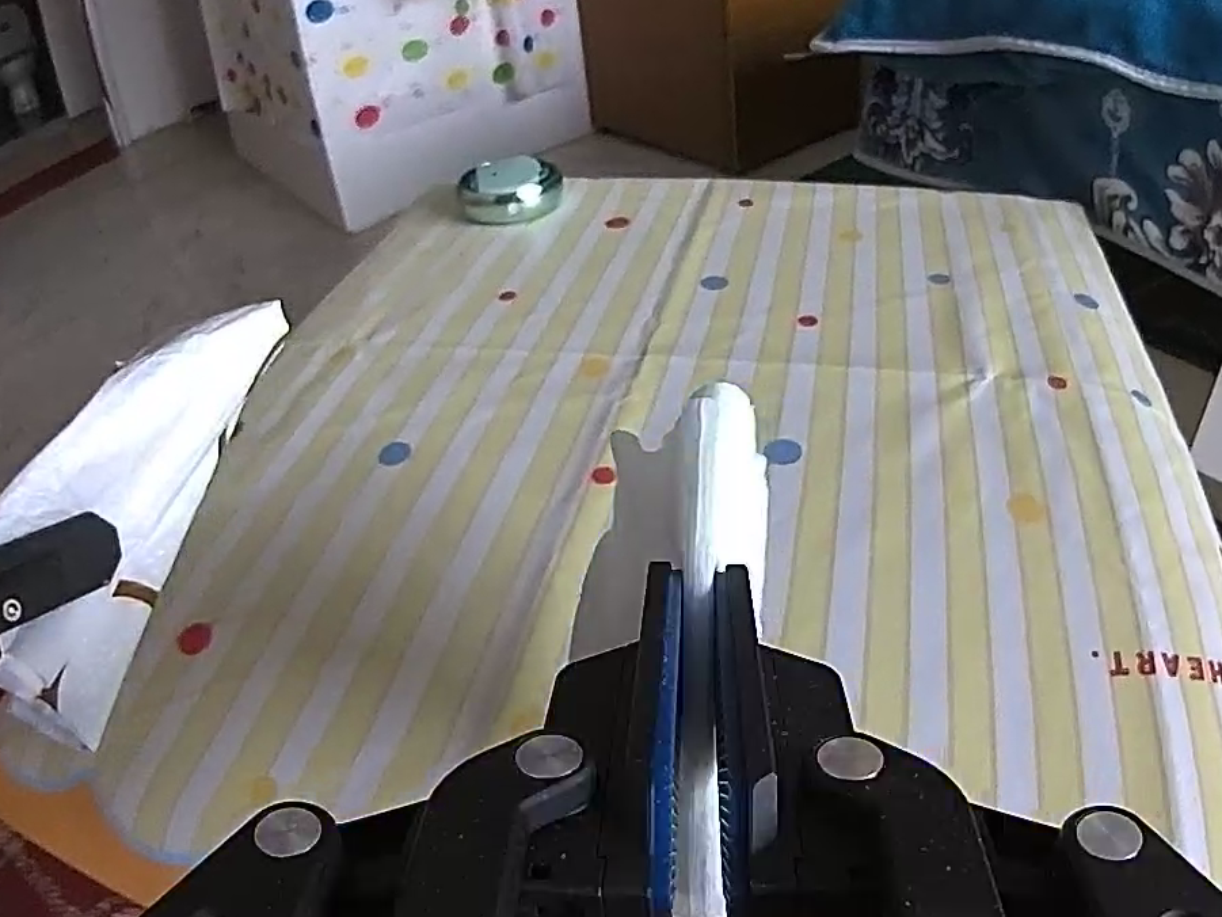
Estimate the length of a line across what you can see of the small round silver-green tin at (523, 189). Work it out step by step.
True size ≈ 6.3 cm
Edge pixels: (457, 201), (563, 182)
Size in the image = √((563 - 457)² + (201 - 182)²) = 108 px
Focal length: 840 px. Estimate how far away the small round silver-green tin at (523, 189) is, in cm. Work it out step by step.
Distance = focal length × true size / size in the image = 840 × 6.3 / 108 = 49.0 cm
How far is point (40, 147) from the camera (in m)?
2.511
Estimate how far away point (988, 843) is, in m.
0.068
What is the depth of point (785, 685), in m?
0.091
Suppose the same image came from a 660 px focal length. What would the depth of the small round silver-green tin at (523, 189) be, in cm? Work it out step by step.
Distance = focal length × true size / size in the image = 660 × 6.3 / 108 = 38.5 cm
